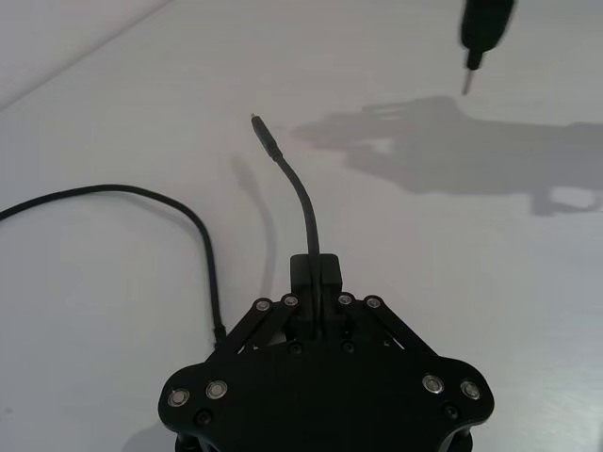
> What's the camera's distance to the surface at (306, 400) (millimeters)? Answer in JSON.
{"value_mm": 93}
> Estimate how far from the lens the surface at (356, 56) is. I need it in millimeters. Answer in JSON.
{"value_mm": 397}
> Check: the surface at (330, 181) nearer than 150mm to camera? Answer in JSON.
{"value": false}
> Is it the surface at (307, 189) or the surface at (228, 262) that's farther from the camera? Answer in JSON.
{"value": "surface at (307, 189)"}
